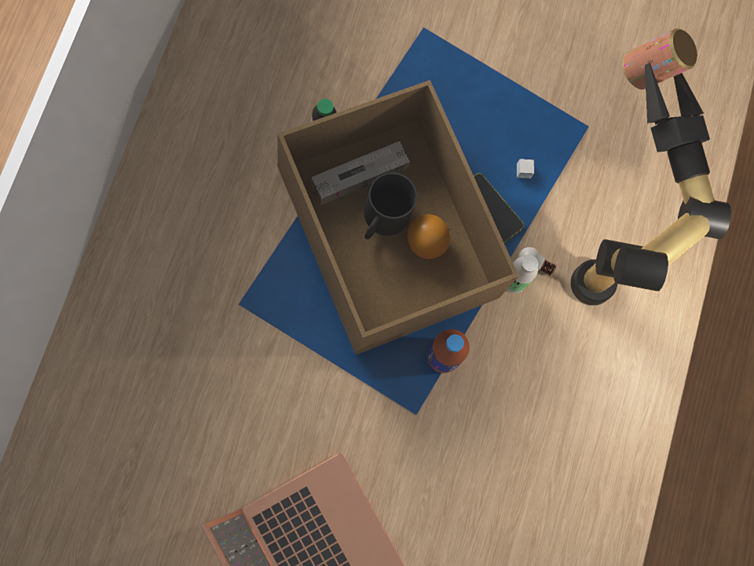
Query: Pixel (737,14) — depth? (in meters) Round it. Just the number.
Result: 2.2
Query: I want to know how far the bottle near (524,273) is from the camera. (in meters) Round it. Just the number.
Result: 1.9
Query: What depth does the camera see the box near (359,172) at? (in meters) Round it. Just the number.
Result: 2.0
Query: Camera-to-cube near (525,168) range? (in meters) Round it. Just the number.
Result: 2.1
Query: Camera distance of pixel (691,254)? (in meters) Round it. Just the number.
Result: 2.1
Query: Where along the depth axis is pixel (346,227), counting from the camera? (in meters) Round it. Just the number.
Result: 2.0
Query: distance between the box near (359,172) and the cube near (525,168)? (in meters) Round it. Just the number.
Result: 0.3
